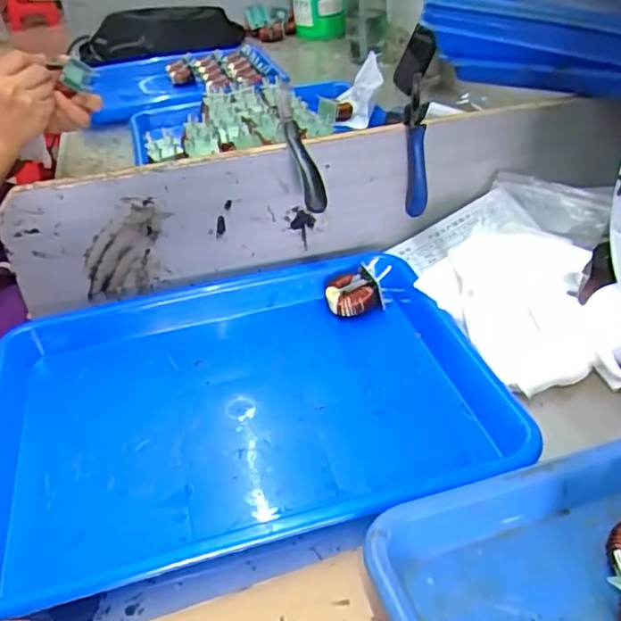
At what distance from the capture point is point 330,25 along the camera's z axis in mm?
1288

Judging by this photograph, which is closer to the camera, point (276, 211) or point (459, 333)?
point (459, 333)

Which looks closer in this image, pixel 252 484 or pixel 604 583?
pixel 604 583

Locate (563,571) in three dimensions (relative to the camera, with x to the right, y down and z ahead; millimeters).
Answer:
(131, 135, 319)

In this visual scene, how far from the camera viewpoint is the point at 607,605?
303 mm

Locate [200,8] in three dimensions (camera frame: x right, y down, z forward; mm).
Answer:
(-225, -618, 1261)

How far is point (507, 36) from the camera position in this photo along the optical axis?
1.859 ft

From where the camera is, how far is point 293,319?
1.676 feet

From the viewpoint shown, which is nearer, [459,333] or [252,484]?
[252,484]

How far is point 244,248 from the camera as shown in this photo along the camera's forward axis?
0.52 meters

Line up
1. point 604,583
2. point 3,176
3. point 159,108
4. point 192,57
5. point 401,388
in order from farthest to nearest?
point 192,57
point 159,108
point 3,176
point 401,388
point 604,583

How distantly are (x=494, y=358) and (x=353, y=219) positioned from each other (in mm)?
184

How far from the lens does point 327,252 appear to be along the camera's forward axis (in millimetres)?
553

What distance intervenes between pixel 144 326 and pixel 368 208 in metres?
0.22

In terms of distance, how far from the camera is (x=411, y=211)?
0.55 meters

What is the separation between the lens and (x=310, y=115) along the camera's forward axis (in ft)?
2.60

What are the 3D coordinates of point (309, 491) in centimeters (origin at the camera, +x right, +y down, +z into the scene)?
(-0.1, 10.9, 37.2)

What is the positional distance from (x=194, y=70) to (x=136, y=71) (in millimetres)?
104

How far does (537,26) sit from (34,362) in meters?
0.52

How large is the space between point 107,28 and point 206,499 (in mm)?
1083

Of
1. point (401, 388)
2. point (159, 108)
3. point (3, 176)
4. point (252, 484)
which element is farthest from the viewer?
point (159, 108)

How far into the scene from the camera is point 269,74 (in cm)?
94.6

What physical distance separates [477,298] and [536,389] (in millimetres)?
76
